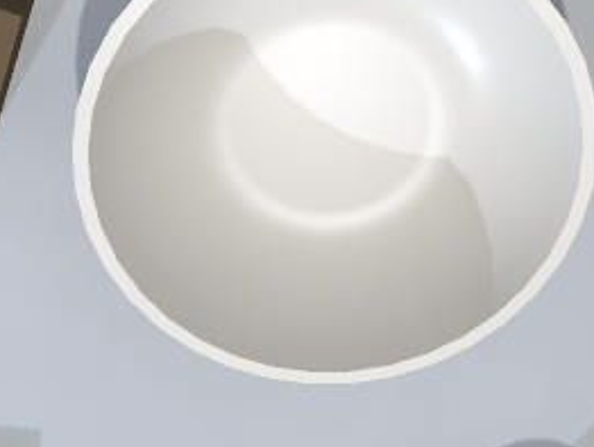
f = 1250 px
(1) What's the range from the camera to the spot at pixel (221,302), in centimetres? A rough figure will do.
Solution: Around 26 cm
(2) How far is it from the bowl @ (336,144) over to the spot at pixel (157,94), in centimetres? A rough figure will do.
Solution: Around 4 cm
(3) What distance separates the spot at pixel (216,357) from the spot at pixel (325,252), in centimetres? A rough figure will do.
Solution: Around 3 cm
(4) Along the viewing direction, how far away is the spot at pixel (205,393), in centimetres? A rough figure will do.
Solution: Around 30 cm
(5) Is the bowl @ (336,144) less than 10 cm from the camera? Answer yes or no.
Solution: No
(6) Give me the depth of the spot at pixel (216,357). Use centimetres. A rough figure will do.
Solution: Around 26 cm
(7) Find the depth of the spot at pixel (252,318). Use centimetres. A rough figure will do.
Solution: Around 27 cm
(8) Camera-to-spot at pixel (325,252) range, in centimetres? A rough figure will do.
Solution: Around 27 cm
